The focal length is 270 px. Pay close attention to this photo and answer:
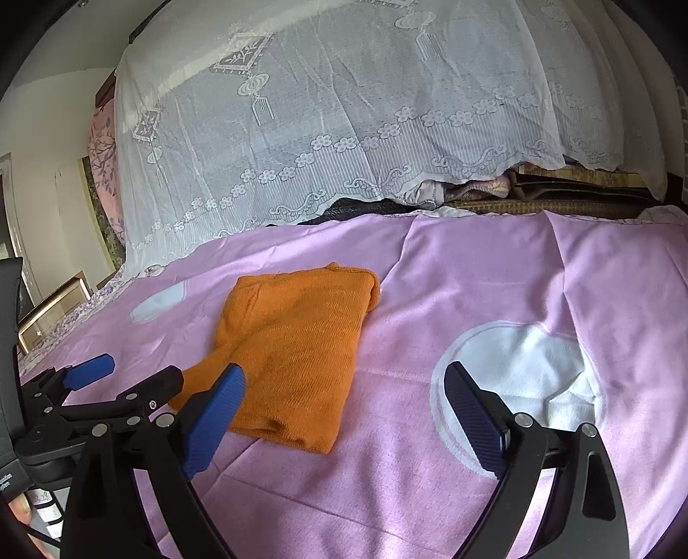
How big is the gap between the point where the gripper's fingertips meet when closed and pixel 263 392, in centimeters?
7.5

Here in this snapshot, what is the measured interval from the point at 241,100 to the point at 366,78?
344 mm

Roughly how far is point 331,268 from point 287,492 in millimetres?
233

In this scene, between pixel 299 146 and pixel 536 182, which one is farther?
pixel 299 146

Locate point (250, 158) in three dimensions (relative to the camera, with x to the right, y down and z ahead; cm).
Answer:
(-26.6, -37.0, 63.2)

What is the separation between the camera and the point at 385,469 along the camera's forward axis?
139 millimetres

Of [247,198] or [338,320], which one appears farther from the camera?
[247,198]

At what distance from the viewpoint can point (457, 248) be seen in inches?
14.31

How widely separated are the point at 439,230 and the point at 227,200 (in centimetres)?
62.0

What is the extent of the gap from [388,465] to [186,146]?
0.92m

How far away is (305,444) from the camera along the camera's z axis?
151 mm

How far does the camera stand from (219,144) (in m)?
0.62

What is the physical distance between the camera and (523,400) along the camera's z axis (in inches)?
5.98

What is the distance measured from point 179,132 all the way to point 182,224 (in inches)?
12.59

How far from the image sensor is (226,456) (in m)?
0.16

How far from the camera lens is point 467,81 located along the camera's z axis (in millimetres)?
381

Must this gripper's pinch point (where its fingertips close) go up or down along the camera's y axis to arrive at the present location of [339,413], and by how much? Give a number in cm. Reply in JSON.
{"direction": "down", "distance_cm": 4.8}

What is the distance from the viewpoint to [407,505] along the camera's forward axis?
0.11 m

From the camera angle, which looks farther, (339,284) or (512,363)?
(339,284)

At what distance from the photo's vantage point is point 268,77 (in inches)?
19.85

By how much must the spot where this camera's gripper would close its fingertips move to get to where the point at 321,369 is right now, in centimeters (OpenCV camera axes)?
(-1.8, 1.7, 4.9)

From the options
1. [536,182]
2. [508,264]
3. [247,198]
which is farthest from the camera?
[247,198]

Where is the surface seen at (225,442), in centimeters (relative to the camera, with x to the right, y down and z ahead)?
(-9.9, 12.3, 17.4)

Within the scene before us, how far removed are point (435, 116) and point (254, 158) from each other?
0.48m

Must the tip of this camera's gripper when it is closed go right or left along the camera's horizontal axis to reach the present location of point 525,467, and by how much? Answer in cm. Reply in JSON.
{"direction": "right", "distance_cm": 4.7}

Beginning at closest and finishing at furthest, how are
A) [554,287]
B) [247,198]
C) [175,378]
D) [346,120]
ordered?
[175,378] < [554,287] < [346,120] < [247,198]

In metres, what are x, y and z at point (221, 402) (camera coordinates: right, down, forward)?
(-0.049, 0.043, 0.089)
